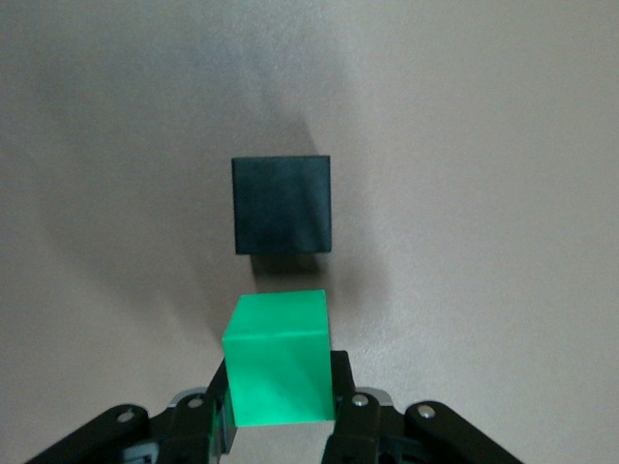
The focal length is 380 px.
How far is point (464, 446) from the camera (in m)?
0.093
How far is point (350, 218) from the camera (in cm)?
16.7
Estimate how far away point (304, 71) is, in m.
0.159
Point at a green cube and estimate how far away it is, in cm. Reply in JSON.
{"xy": [276, 337], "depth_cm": 11.7}
